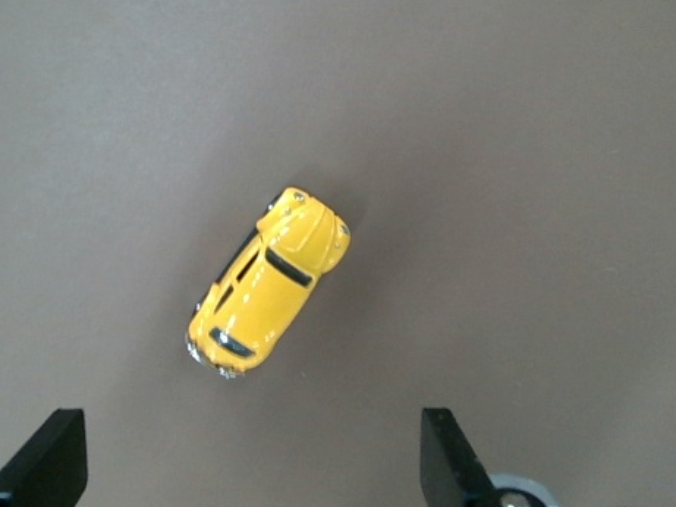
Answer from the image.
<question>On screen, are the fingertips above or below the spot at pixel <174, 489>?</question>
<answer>above</answer>
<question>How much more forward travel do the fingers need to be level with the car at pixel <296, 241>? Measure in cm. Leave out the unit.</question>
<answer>13.2</answer>
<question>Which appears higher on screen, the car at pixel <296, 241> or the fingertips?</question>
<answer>the car at pixel <296, 241></answer>
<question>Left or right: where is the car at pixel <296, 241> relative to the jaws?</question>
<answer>right</answer>
